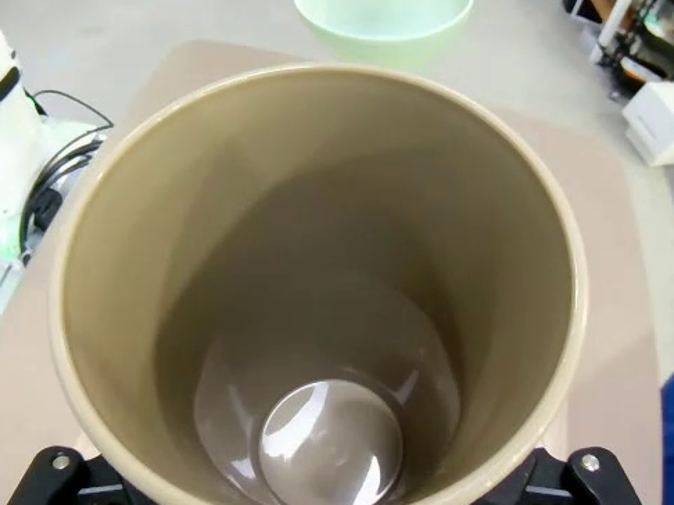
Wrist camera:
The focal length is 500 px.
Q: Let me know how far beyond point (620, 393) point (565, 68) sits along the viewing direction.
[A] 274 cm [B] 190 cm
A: [B] 190 cm
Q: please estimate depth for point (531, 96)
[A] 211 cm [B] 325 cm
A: [A] 211 cm
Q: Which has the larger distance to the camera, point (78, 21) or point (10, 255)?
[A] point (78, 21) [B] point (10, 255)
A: [A] point (78, 21)
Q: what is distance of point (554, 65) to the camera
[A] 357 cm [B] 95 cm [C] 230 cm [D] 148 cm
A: [C] 230 cm
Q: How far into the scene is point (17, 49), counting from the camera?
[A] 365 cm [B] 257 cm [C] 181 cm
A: [C] 181 cm
